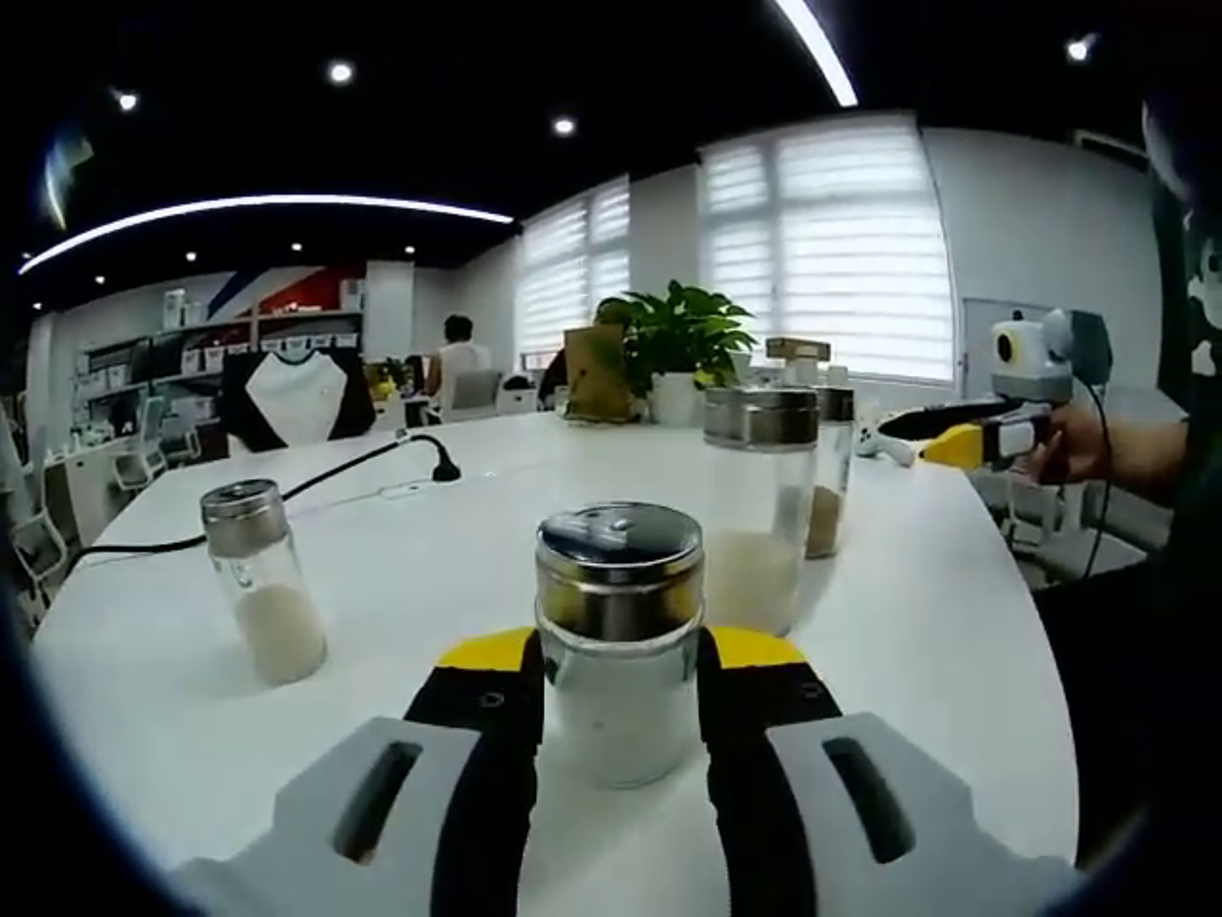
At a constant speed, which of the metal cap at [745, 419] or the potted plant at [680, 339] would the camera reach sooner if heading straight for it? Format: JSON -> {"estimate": "the metal cap"}
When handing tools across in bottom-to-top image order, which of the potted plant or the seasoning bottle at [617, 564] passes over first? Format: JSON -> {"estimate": "the seasoning bottle"}
